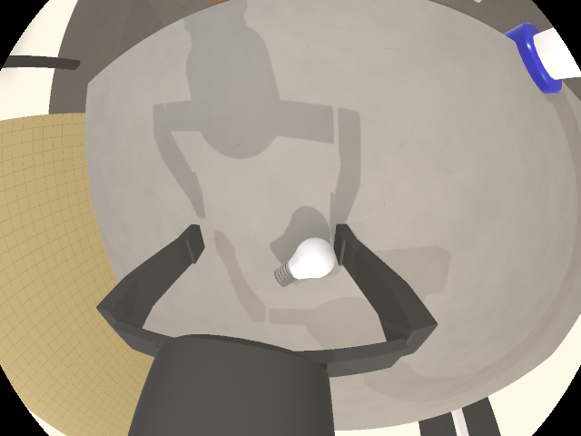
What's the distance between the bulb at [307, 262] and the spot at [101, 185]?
28.8 centimetres

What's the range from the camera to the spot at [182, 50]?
12.4 centimetres

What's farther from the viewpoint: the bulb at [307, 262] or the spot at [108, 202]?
the spot at [108, 202]

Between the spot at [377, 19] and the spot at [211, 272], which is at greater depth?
the spot at [211, 272]

